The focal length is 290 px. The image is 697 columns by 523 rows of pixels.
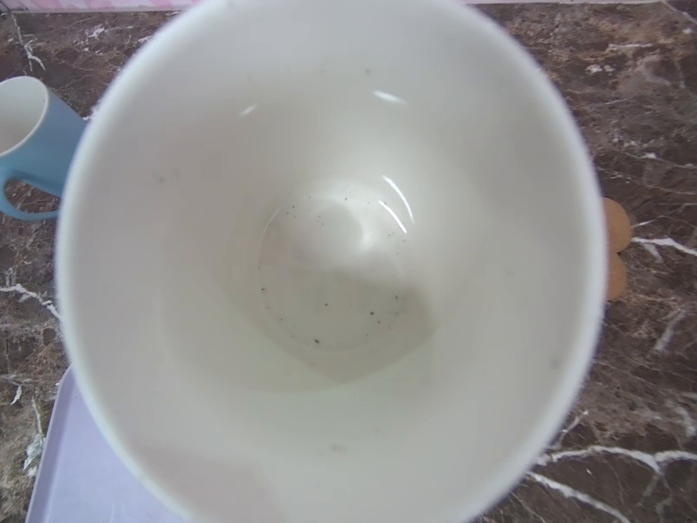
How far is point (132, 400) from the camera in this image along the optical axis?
0.05m

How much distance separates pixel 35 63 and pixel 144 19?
0.18 metres

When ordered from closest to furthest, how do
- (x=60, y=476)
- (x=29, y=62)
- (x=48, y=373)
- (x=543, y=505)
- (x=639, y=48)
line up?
(x=543, y=505)
(x=60, y=476)
(x=48, y=373)
(x=639, y=48)
(x=29, y=62)

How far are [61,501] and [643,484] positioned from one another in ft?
1.57

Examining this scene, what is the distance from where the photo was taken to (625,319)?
267mm

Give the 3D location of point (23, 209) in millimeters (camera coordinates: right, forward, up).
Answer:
(-411, 345, 61)

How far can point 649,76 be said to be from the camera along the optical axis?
1.105 feet

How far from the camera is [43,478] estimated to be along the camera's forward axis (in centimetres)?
24.6

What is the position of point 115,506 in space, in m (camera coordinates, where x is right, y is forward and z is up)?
(-0.203, 0.243, -0.200)

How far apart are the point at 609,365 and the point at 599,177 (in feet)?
0.55

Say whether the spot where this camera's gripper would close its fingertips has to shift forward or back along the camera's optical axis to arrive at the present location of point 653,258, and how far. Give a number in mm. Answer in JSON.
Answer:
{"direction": "forward", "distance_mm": 186}

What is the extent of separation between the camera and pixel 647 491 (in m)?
0.23

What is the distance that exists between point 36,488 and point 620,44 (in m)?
0.72

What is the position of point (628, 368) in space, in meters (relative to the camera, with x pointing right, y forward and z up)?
(0.228, 0.256, -0.082)

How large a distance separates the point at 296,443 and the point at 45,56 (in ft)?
2.21

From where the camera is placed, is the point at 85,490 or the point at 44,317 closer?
the point at 85,490

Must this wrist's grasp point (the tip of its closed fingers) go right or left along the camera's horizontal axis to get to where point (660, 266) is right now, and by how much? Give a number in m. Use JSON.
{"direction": "right", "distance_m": 0.282}

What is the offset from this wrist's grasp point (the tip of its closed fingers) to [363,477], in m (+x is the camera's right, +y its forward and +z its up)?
(0.010, -0.037, 0.012)

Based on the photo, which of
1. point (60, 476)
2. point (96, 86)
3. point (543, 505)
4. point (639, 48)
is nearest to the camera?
point (543, 505)

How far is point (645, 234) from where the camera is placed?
0.29 metres

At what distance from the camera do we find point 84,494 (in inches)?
9.72

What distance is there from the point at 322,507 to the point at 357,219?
0.295 feet

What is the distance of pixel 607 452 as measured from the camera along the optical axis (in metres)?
0.24

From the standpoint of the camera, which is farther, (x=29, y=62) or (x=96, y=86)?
(x=29, y=62)

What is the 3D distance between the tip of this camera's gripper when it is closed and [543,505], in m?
0.24

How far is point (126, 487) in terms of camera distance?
24.7 cm

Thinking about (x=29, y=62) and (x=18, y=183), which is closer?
(x=18, y=183)
